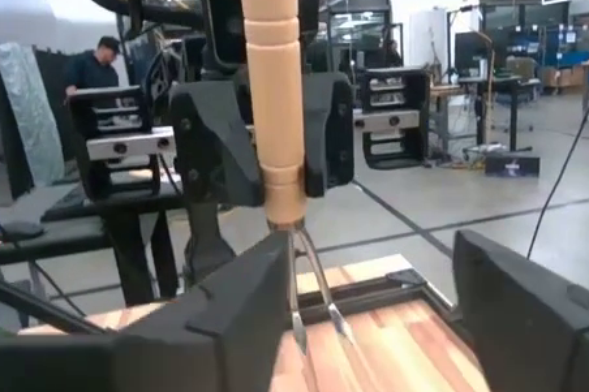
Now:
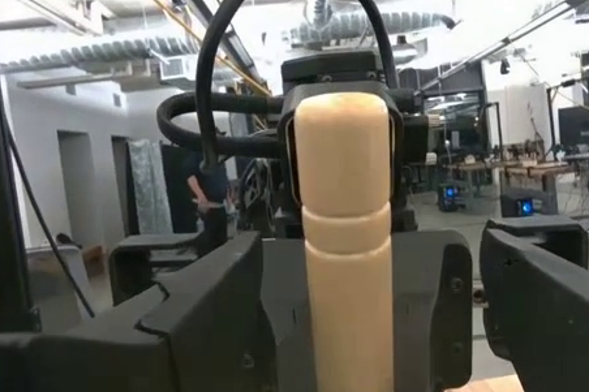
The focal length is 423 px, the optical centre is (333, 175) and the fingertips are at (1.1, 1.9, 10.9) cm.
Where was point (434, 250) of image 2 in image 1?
[327, 83]
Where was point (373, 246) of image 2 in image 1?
[289, 41]
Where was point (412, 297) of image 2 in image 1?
[313, 112]
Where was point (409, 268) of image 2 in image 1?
[311, 94]
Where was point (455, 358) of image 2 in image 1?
[342, 164]
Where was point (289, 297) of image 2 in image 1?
[225, 115]
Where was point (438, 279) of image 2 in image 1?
[330, 102]
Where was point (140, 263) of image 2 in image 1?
[89, 113]
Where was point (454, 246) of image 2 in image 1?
[340, 83]
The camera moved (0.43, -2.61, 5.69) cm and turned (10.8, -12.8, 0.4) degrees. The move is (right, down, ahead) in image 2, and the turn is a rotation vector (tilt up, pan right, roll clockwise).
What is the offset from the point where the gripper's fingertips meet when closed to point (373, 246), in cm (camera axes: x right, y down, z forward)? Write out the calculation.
In image 1: (289, 41)
Lens distortion: small
Without the rotation = (289, 41) rotated by (-10.8, 12.8, -0.4) degrees = (383, 125)
Shift in y = 125 - 246 = -121 px
Pixels from centre = 125 - 175 = -50 px
Depth = (focal length * move down - pixels from centre * move ahead) / shift = (423 * (-2.61) - (-50) * 5.69) / (-121) = (-1104.03 - (-284.5)) / (-121) = -819.53 / (-121) = 6.8 cm
Right of the camera = (x - centre x) * depth / focal length = (373 - 333) * 6.8 / 423 = 0.6 cm
Down from the camera = (y - centre y) * depth / focal length = (246 - 175) * 6.8 / 423 = 1.1 cm
From the fingertips = (right, down, depth) - fingertips = (0.6, 1.1, 6.8) - (1.1, 1.9, 10.9) = (-0.5, -0.8, -4.1) cm
Between the fingers? no
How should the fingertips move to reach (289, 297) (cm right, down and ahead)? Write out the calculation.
In image 1: (225, 115)
Lens distortion: small
Without the rotation = (225, 115) rotated by (-10.8, 12.8, -0.4) degrees = (322, 196)
Shift in y = 196 - 297 = -101 px
Pixels from centre = 196 - 175 = 21 px
Depth = (focal length * move down - pixels from centre * move ahead) / shift = (423 * (-2.61) - 21 * 5.69) / (-101) = (-1104.03 - 119.49) / (-101) = -1223.52 / (-101) = 12.1 cm
Right of the camera = (x - centre x) * depth / focal length = (289 - 333) * 12.1 / 423 = -1.3 cm
Down from the camera = (y - centre y) * depth / focal length = (297 - 175) * 12.1 / 423 = 3.5 cm
From the fingertips = (right, down, depth) - fingertips = (-1.3, 3.5, 12.1) - (1.1, 1.9, 10.9) = (-2.4, 1.6, 1.2) cm
Between the fingers? no
